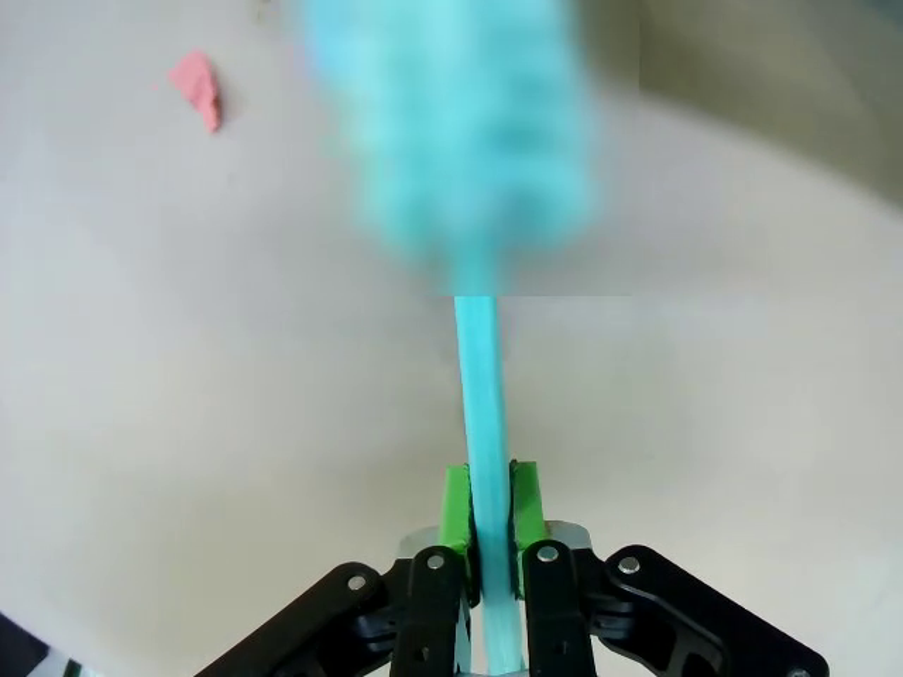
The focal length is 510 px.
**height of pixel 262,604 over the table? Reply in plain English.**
Measured up from the table, pixel 262,604 is at 0mm.

